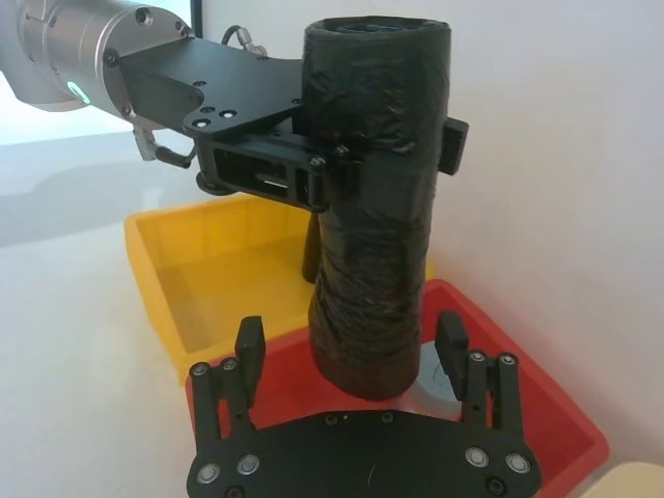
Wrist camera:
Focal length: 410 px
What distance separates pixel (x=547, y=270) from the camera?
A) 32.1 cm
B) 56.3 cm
A
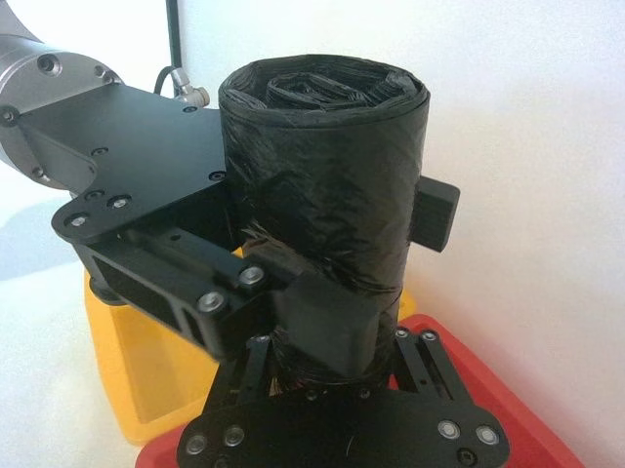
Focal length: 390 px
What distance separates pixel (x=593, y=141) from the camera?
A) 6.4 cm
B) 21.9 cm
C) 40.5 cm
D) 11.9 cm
B
